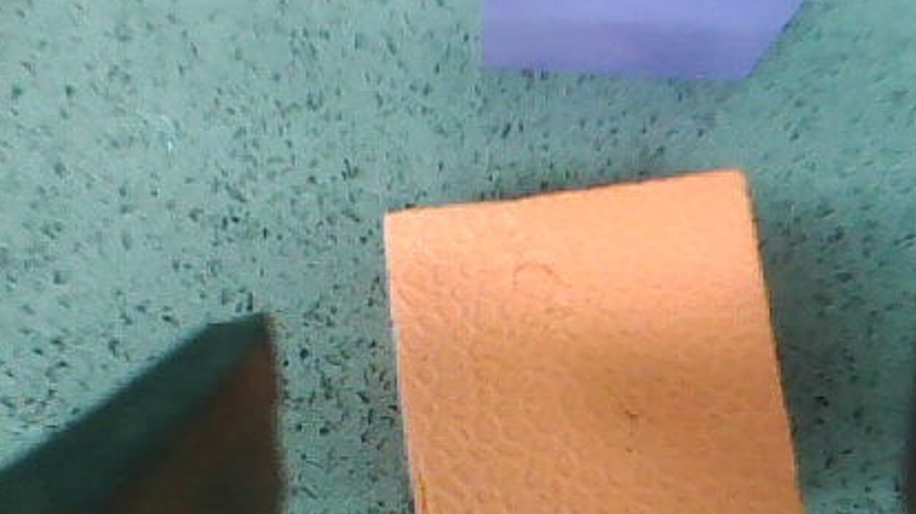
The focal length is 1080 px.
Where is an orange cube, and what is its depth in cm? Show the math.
Position in the image: (597, 426)
Opposite edges: (404, 410), (774, 351)
Size in the image = √((774 - 404)² + (410 - 351)²) = 375 px
Physical size ≈ 5.8 cm
Distance from the camera = focal length · physical size / size in the image = 1080 · 5.8 / 375 = 16.7 cm
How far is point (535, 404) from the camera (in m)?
0.166
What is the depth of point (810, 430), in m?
0.231
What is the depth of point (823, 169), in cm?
24.7
